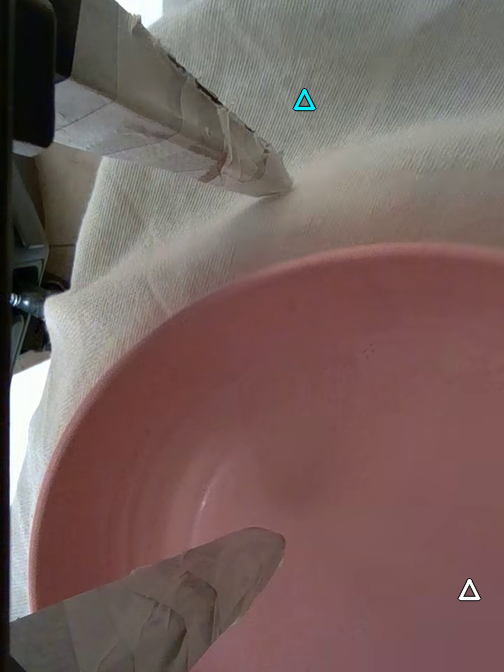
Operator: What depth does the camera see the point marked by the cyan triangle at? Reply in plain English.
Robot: The camera sees the point marked by the cyan triangle at a depth of 12.8 cm.
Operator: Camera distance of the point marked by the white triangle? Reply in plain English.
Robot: Along the camera's viewing axis, the point marked by the white triangle is 12.9 cm out.
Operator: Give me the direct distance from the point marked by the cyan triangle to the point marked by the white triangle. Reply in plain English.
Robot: The real-world distance between the point marked by the cyan triangle and the point marked by the white triangle is approximately 14.6 cm.
